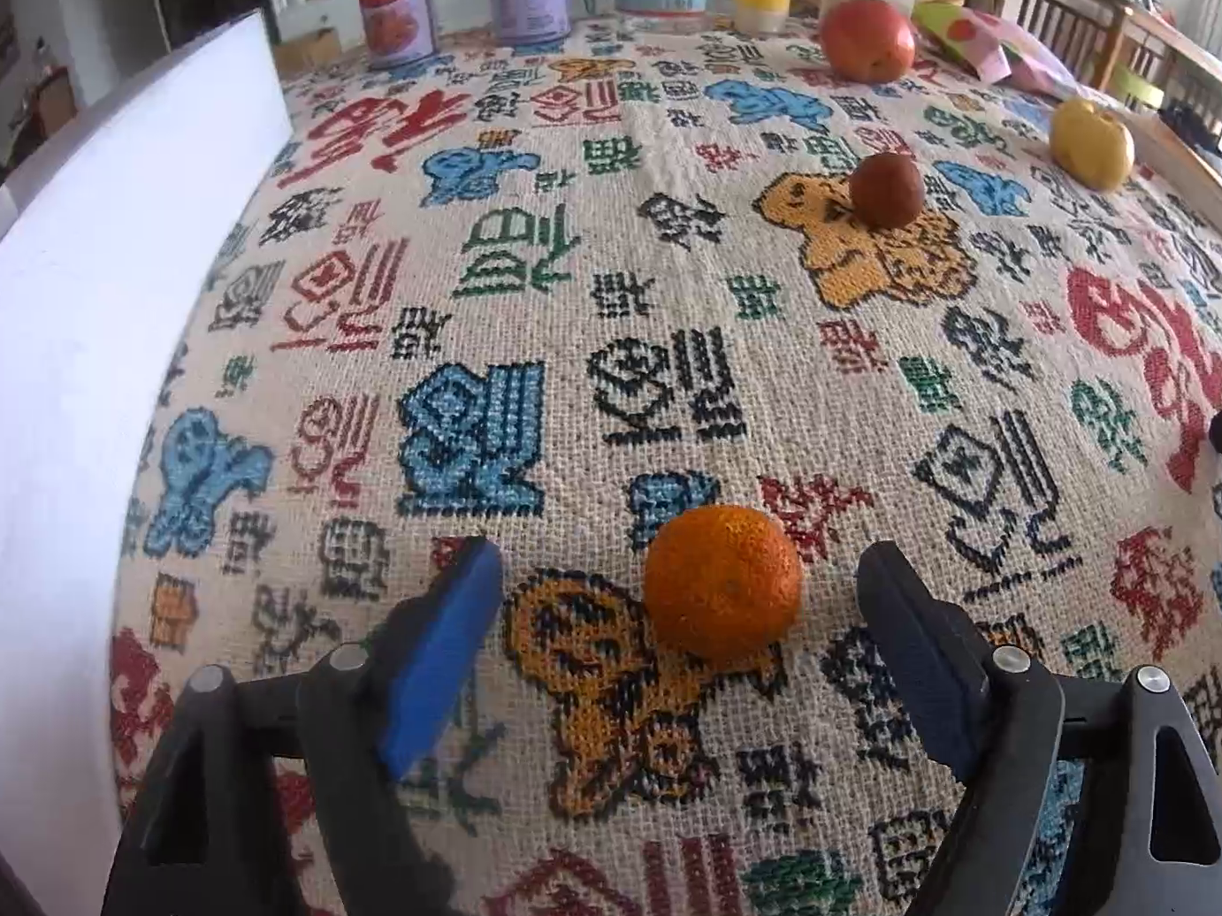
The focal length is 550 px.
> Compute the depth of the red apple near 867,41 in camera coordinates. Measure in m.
It's roughly 0.289 m from the lens.
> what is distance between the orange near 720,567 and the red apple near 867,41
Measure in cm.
Around 35.0 cm, point to point.
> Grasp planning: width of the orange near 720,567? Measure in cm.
My estimate is 3.1 cm.
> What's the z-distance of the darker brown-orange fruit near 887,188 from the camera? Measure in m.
That's 0.192 m.
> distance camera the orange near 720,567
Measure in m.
It's 0.099 m away.
